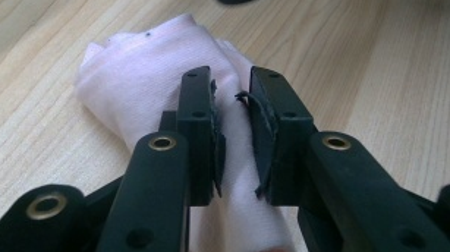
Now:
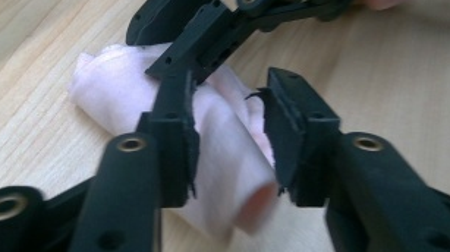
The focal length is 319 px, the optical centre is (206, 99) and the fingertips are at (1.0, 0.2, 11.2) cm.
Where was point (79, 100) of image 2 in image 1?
[86, 96]
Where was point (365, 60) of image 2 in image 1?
[402, 57]
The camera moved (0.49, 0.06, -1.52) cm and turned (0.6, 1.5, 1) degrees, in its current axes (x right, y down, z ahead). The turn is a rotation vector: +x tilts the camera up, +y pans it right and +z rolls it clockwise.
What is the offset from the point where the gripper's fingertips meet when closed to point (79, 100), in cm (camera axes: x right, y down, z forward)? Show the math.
In image 1: (86, 96)
Lens distortion: small
Without the rotation = (86, 96) rotated by (-0.6, -1.5, -1) degrees = (76, 102)
Disparity in x = 76 - 79 = -3 px, too small to triangulate
Estimated depth: about 13.0 cm
Right of the camera = (x - centre x) * depth / focal length = (79 - 206) * 13.0 / 319 = -5.2 cm
Down from the camera = (y - centre y) * depth / focal length = (100 - 99) * 13.0 / 319 = 0.0 cm
From the fingertips = (right, down, depth) - fingertips = (-5.2, 0.0, 13.0) - (1.0, 0.2, 11.2) = (-6.2, -0.2, 1.8) cm
If I closed now, would that point be between the fingertips? no
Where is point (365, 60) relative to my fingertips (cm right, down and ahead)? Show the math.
In image 1: (402, 57)
Lens distortion: small
Without the rotation = (402, 57) rotated by (-0.6, -1.5, -1) degrees = (390, 58)
Disparity in x = 390 - 365 = 25 px
Pixels from centre = 390 - 206 = 184 px
Depth = (focal length * move right - pixels from centre * move ahead) / disparity = (319 * 0.49 - 184 * (-1.52)) / 25 = (156.31 - (-279.68)) / 25 = 435.99 / 25 = 17.4 cm
Right of the camera = (x - centre x) * depth / focal length = (365 - 206) * 17.4 / 319 = 8.7 cm
Down from the camera = (y - centre y) * depth / focal length = (60 - 99) * 17.4 / 319 = -2.1 cm
From the fingertips = (right, down, depth) - fingertips = (8.7, -2.1, 17.4) - (1.0, 0.2, 11.2) = (7.7, -2.3, 6.2) cm
If I closed now, would that point be between the fingertips? no
